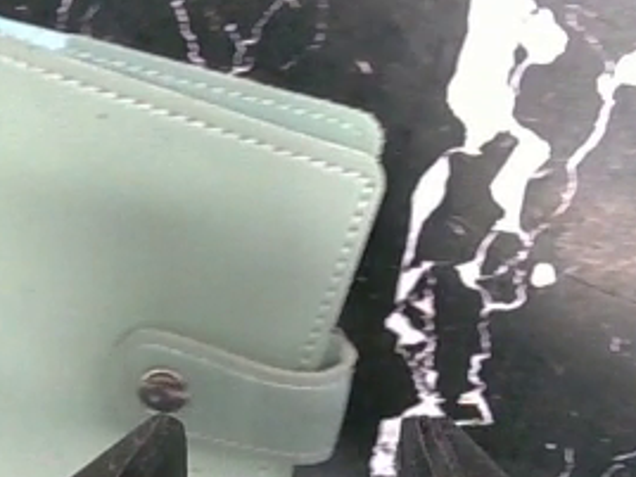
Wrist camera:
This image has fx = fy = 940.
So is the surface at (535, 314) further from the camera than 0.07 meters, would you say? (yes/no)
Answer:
yes
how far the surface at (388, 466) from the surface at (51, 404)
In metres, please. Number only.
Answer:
0.069
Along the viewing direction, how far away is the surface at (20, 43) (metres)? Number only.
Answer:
0.159
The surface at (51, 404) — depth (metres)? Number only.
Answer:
0.175
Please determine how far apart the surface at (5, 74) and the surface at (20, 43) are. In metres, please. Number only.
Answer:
0.006
